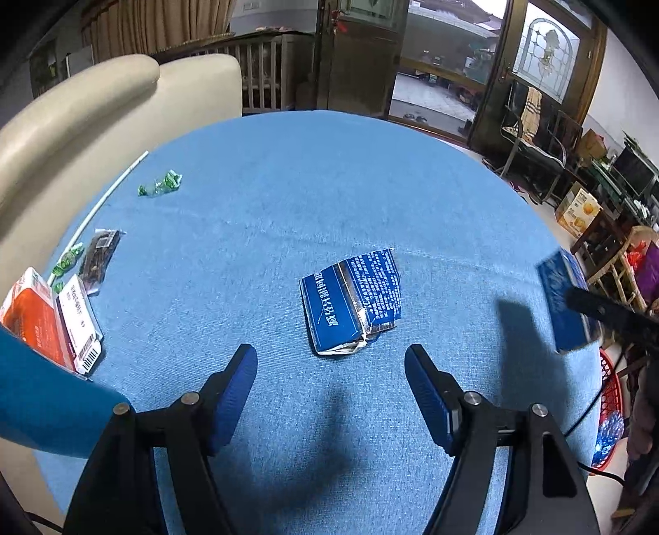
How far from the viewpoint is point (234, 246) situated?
0.788 feet

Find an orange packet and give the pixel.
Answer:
[35,317]

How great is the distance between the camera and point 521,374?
0.180 metres

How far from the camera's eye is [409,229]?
0.274 meters

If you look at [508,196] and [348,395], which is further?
[508,196]

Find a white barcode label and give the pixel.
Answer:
(80,317)

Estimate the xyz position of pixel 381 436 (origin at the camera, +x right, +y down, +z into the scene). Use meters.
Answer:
(0.038, 0.109, 0.152)

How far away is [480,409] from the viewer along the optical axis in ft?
0.211

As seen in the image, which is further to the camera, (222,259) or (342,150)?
(342,150)

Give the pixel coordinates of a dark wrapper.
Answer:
(99, 254)

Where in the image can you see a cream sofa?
[82, 110]

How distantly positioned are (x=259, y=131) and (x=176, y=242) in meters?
0.295

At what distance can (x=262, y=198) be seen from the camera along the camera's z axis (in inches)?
11.26

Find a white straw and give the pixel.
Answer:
[109, 192]

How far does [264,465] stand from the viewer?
0.135 m

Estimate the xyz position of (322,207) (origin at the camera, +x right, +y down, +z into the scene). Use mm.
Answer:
(-7, -87, 283)

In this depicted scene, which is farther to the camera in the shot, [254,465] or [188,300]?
[188,300]

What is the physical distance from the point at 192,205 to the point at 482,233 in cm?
37.7

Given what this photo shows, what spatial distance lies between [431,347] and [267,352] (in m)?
0.134

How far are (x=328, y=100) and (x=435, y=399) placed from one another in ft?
6.226

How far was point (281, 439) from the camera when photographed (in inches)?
5.79

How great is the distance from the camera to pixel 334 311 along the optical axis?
0.617ft
